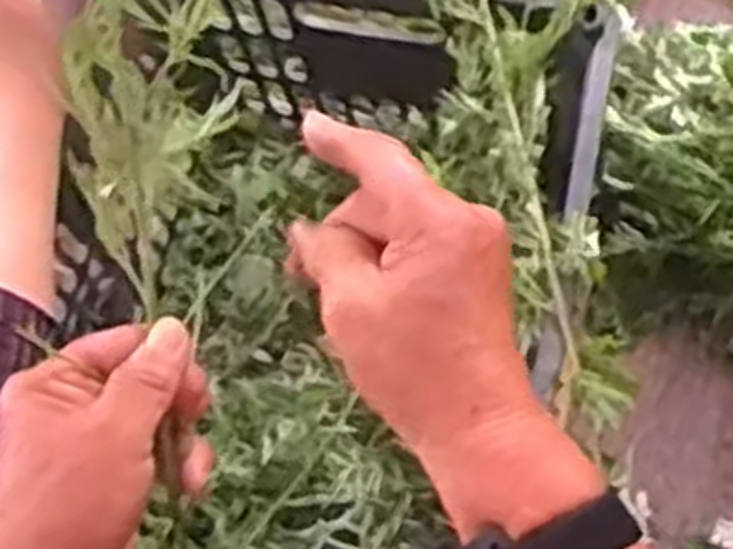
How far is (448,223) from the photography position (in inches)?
17.25

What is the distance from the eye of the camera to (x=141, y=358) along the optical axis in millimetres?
477

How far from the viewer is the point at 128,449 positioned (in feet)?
1.470

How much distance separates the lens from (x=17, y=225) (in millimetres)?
755

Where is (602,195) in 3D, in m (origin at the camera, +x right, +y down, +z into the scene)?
(0.190, -0.063, 1.003)

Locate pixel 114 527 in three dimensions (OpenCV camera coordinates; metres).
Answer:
(-0.087, 0.088, 0.448)

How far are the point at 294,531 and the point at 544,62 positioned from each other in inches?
13.32

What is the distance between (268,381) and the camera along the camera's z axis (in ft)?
3.027

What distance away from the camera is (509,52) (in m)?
0.794

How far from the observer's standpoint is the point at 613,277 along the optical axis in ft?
3.330

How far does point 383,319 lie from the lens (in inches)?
17.24

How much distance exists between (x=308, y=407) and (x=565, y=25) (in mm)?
310

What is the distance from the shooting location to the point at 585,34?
2.595 ft

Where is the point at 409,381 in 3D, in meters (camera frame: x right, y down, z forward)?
(0.015, 0.037, 0.438)
